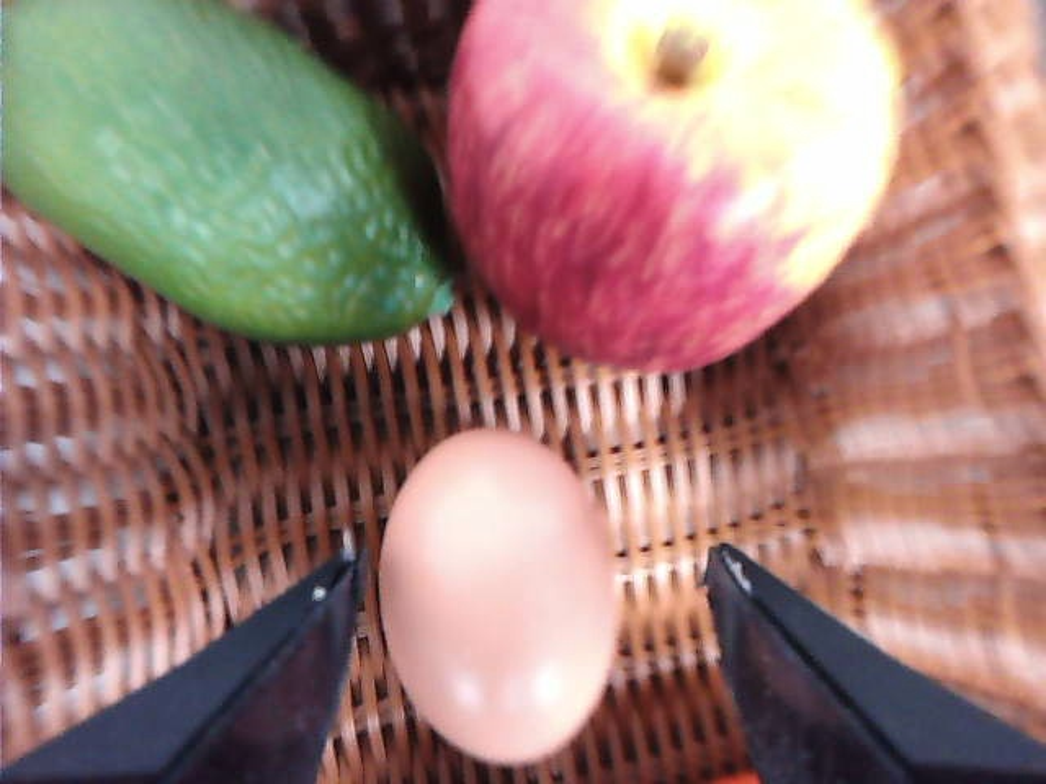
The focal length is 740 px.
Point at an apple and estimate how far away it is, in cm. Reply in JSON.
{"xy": [670, 164], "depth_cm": 9.6}
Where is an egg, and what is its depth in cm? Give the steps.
Position in the image: (496, 567)
Opposite edges: (382, 608), (613, 585)
Size in pixels = √((613 - 382)² + (608 - 585)²) = 232 px
True size ≈ 4.2 cm
Depth = focal length · true size / size in pixels = 740 · 4.2 / 232 = 13.4 cm
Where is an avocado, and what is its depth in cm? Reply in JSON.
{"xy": [208, 159], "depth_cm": 11.2}
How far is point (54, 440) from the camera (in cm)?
13.2
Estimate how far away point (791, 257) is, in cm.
10.7
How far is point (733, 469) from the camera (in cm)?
16.8
